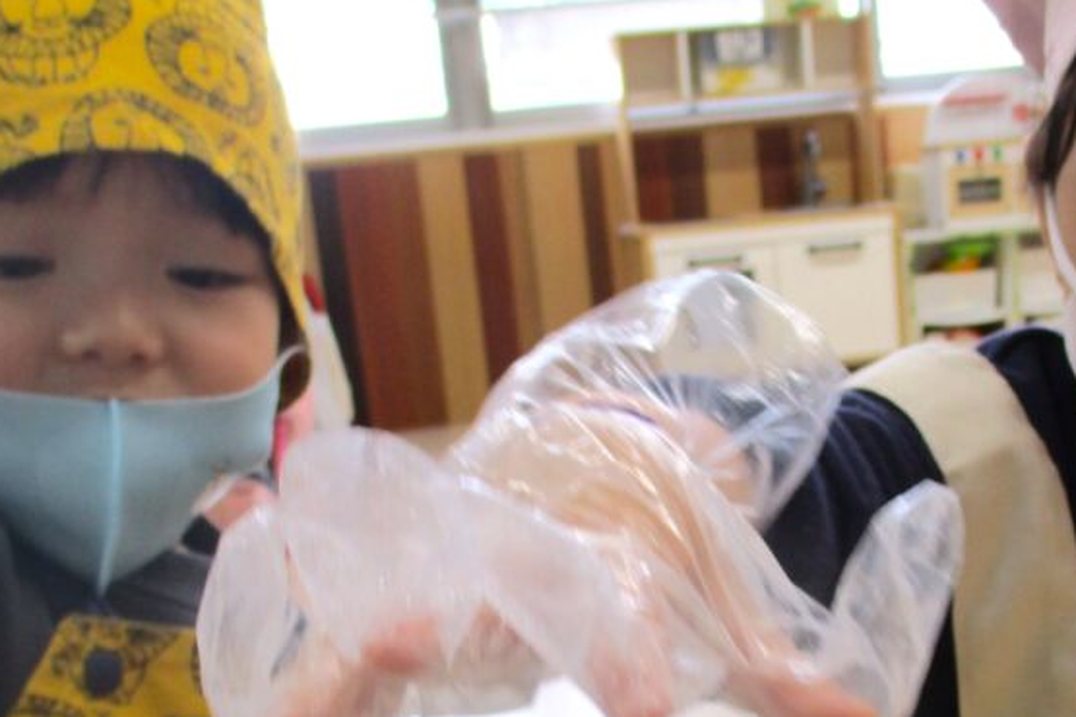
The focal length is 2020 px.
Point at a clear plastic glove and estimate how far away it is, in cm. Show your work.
Location: (574, 555)
Edge pixels: (198, 638), (943, 489)
Apparent size = √((943 − 198)² + (638 − 489)²) = 760 px
Physical size ≈ 16.0 cm
Depth = focal length × physical size / apparent size = 2020 × 16.0 / 760 = 42.5 cm
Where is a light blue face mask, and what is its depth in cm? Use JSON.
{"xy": [82, 454], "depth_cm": 70.4}
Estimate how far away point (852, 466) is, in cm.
62.2
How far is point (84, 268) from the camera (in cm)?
69.5
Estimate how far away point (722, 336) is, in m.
0.59
